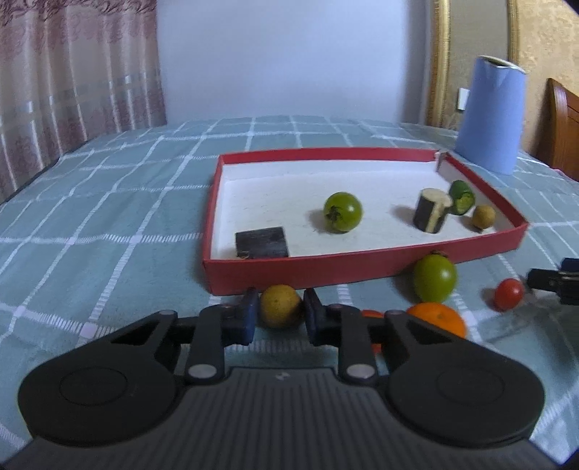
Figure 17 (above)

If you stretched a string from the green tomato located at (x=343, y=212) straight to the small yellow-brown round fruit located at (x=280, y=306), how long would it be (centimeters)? 10.3cm.
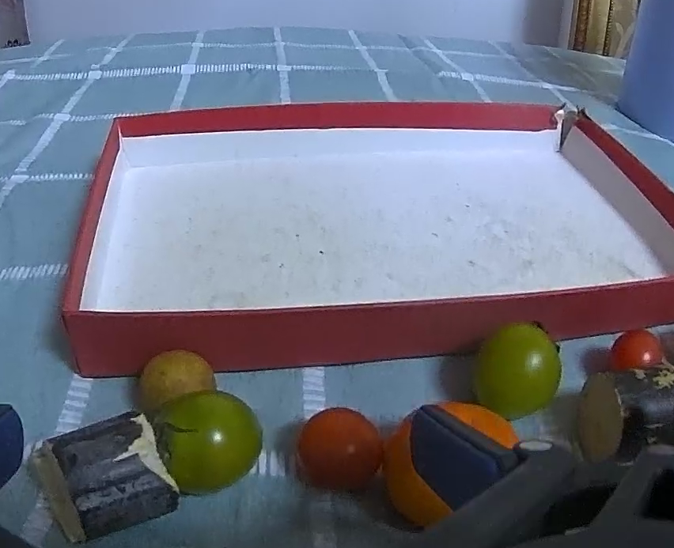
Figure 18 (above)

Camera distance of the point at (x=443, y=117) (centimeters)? 37.8cm.
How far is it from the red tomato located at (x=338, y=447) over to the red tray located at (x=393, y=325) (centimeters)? 5.8cm.
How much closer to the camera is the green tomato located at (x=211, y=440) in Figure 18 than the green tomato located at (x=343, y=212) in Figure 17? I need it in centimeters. 5.4cm.
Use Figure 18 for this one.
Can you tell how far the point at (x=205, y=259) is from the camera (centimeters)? 27.4cm.
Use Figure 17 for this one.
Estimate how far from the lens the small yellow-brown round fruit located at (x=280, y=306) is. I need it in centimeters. 14.6cm.
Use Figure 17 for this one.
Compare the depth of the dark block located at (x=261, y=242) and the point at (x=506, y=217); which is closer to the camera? The dark block located at (x=261, y=242).
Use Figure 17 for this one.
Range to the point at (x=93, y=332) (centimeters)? 13.9cm.
